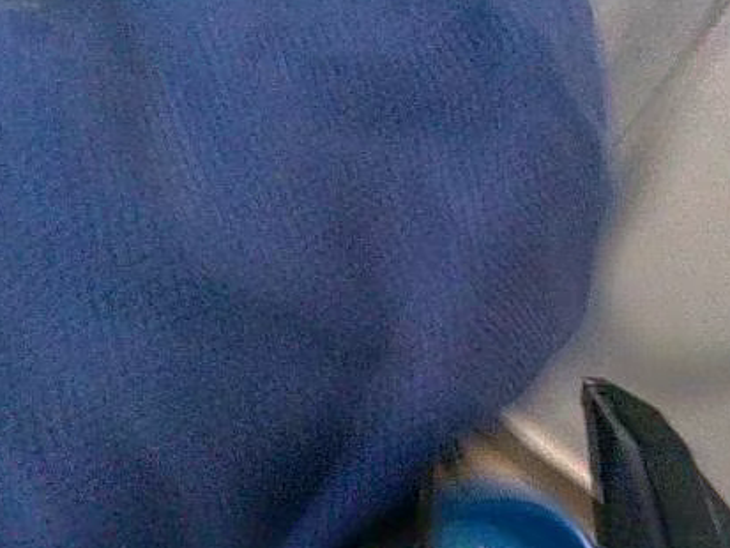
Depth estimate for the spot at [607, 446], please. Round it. 0.09 m.
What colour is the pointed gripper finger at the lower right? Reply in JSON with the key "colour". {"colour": "black"}
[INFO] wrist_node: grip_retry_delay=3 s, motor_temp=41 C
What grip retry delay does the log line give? 3 s
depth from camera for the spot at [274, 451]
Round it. 0.08 m.
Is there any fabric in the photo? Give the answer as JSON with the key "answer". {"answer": "yes"}
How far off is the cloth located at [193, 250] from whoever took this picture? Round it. 0.08 m.
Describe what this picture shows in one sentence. A large piece of blue fabric fills most of the view, with a pale surface to the right and, at the bottom, a black pointed gripper finger beside part of a round blue object.
